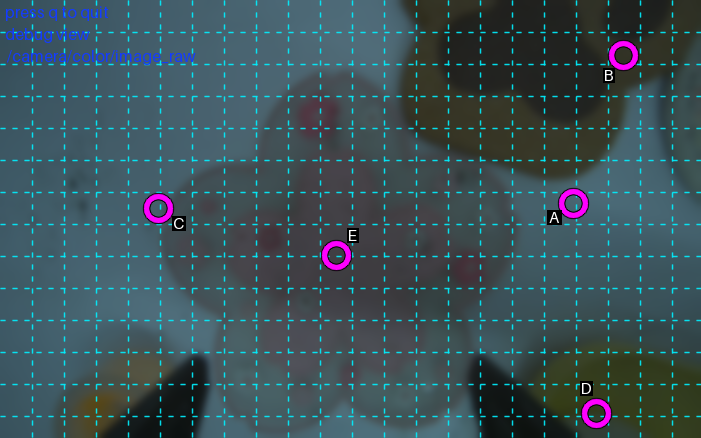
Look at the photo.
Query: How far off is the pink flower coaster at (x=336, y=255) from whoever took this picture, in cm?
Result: 12.4 cm.
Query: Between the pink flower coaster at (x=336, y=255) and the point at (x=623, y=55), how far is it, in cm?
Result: 13.9 cm.
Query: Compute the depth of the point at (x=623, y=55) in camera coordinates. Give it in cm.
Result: 11.3 cm.
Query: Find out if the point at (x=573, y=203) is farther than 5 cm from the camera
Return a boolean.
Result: True
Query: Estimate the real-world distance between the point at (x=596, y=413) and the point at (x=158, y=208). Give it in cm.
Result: 21.8 cm.
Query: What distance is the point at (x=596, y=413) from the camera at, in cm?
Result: 12.9 cm.
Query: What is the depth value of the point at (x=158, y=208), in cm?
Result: 12.1 cm.
